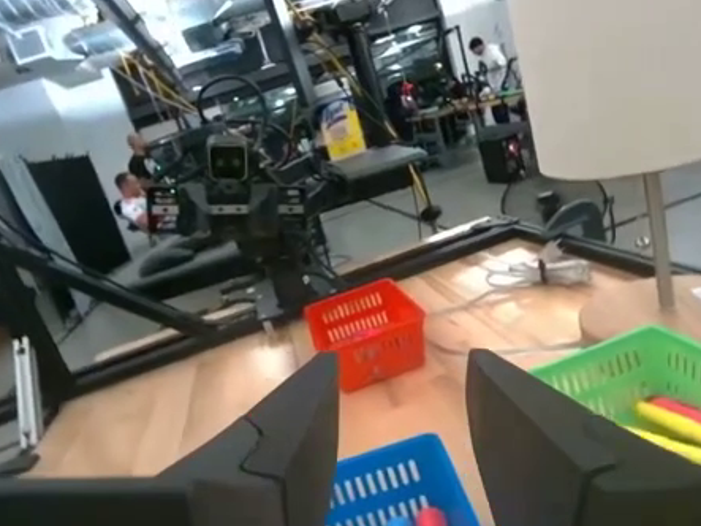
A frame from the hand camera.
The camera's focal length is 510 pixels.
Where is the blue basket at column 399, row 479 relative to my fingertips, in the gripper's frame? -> right 1.6 cm, down 17.2 cm, forward 16.3 cm
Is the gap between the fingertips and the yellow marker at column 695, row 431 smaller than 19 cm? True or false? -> false
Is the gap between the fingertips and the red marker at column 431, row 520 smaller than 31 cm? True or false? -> true
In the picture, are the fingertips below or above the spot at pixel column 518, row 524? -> above
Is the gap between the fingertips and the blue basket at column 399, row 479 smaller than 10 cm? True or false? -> false
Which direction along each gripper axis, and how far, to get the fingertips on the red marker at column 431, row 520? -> right 3.4 cm, down 18.7 cm, forward 14.4 cm
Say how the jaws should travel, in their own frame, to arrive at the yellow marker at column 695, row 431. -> right 18.9 cm, down 13.1 cm, forward 15.4 cm
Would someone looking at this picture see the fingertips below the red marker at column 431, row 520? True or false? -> false
